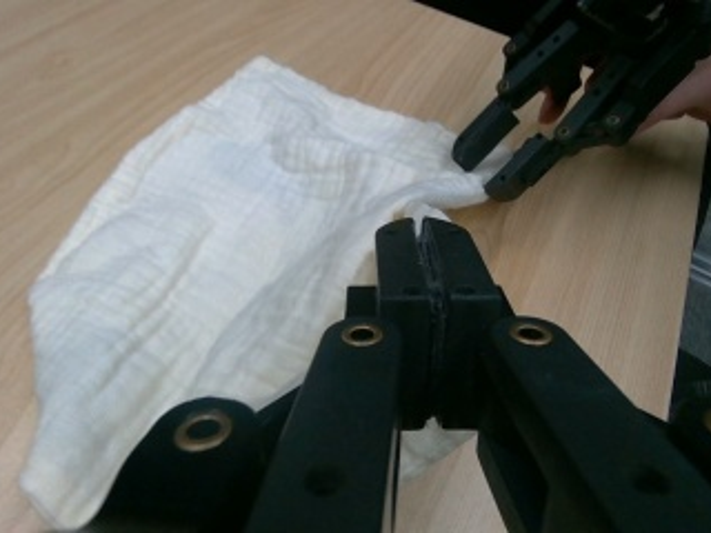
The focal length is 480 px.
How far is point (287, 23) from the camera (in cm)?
38.6
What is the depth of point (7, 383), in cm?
20.0
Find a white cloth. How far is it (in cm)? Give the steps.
Position in the image: (216, 249)
Edges: (33, 446), (374, 109)
Span in pixels = √((374 - 33)² + (446 - 109)²) = 479 px
True span ≈ 25.9 cm
Distance from the camera = focal length × true span / span in pixels = 480 × 25.9 / 479 = 26.0 cm
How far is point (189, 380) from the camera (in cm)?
20.5
